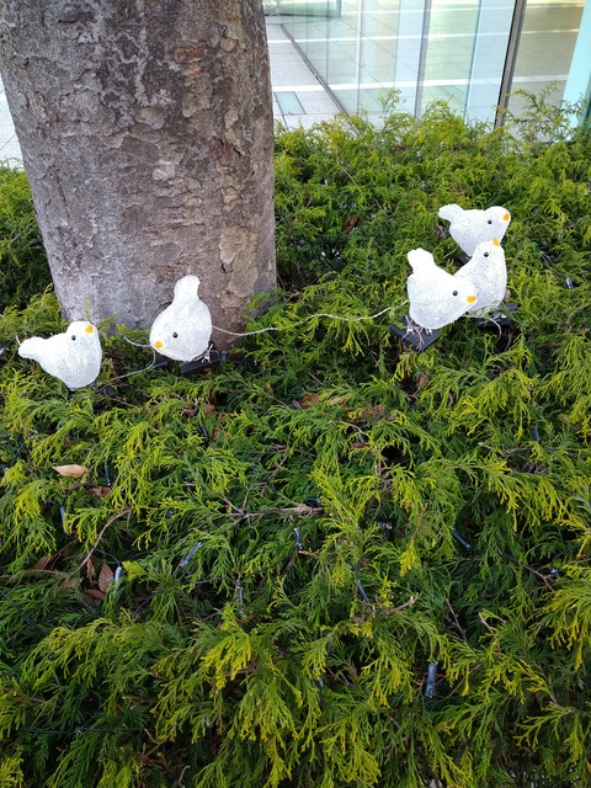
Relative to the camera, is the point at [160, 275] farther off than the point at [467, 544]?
Yes
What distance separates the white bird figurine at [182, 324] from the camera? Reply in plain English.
It's about 1.29 m away.
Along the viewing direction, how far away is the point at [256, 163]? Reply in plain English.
About 1.38 m.
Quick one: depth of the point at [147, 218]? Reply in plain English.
1.33 m.
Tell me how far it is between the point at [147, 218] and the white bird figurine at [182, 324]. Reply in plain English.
Looks like 0.19 m.
